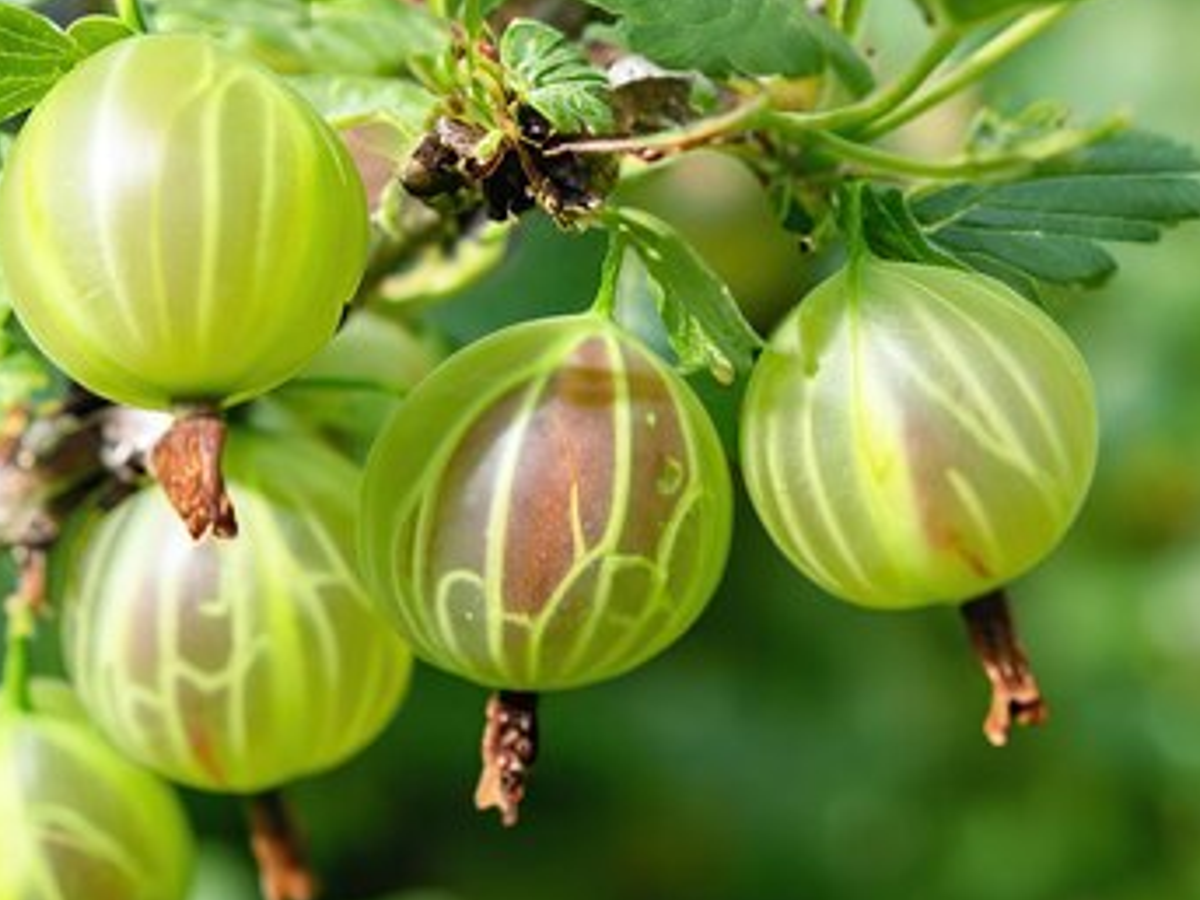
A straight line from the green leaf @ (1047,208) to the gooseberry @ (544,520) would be 4 cm long.
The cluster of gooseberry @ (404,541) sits 16 cm from the camera.
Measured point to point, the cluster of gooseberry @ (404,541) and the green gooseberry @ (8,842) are 4 cm apart.
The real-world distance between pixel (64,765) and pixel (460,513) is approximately 4 cm.
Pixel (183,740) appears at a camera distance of 18 cm.
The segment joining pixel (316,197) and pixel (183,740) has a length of 4 cm.
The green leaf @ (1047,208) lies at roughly 18 cm from the camera.
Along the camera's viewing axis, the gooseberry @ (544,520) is 16 cm out.
